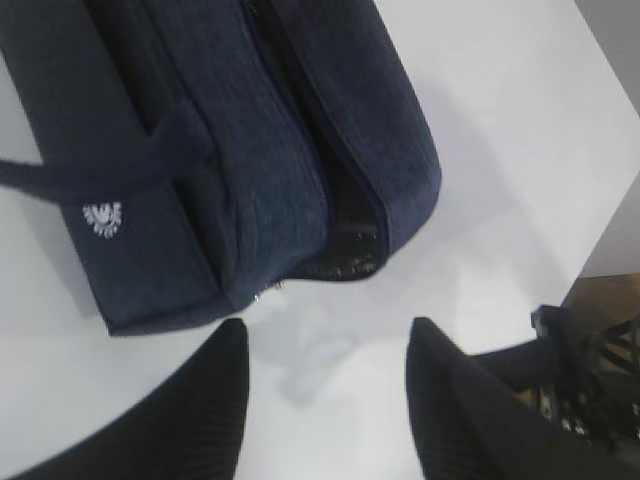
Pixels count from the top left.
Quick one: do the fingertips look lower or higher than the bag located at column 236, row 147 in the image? Lower
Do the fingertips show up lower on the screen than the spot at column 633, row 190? Yes
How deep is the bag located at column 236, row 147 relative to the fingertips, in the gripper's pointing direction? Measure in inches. 3.1 inches
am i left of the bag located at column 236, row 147 No
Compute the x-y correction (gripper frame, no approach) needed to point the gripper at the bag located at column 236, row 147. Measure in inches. 1.3 inches left / 1.5 inches up
